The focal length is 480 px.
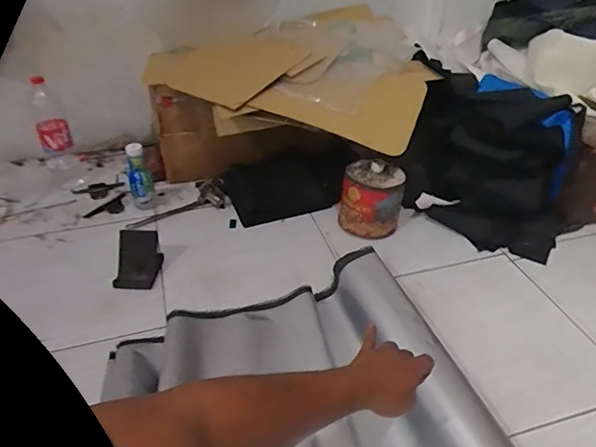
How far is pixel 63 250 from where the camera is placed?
42.96 inches

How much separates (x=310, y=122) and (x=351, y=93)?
0.427 ft

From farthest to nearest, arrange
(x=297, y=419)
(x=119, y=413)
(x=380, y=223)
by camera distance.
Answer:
(x=380, y=223) > (x=297, y=419) > (x=119, y=413)

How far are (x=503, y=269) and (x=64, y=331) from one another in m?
0.93

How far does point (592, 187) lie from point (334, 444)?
0.86 m

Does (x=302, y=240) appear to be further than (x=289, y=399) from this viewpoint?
Yes

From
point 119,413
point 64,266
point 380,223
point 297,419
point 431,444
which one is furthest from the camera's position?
point 380,223

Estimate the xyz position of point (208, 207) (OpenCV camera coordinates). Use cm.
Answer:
(-23.1, -4.2, 123.9)

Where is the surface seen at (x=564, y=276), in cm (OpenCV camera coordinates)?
(60.1, 12.1, 107.8)

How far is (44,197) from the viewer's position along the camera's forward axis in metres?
1.23

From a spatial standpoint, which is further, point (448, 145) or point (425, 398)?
point (448, 145)

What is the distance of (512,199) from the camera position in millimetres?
1187

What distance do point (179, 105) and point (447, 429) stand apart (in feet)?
3.00

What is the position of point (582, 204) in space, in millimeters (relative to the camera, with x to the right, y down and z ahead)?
(683, -47, 1147)

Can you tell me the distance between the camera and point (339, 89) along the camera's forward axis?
1153 mm

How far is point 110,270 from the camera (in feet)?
3.31

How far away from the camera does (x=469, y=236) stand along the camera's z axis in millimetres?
1170

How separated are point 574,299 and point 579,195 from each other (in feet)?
0.89

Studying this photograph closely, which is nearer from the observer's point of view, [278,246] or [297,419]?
[297,419]

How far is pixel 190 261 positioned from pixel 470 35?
1.20 metres

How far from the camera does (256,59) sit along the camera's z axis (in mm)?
1212

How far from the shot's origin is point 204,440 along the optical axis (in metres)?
0.37

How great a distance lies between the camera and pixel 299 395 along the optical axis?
0.47 metres
